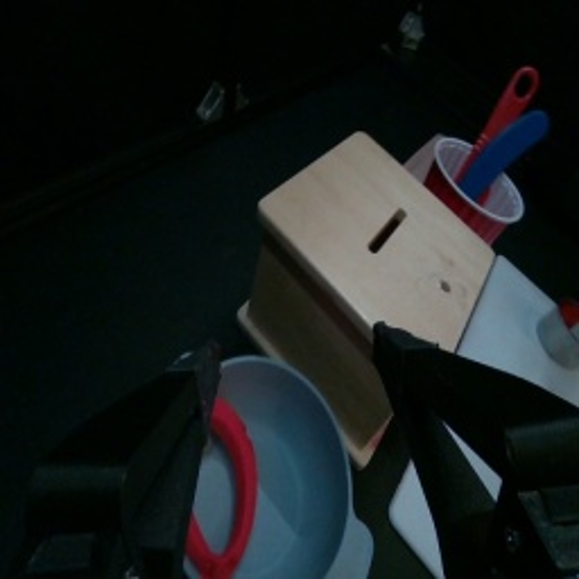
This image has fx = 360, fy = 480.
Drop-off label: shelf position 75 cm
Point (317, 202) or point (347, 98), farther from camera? point (347, 98)
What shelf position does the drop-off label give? 75 cm
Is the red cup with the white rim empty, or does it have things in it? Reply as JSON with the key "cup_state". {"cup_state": "has things in it"}
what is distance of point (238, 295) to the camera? 14.6 in
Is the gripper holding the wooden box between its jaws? No, it isn't holding the box
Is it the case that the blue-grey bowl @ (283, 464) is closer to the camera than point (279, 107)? yes
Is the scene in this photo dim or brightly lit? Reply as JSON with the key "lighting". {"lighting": "dim"}
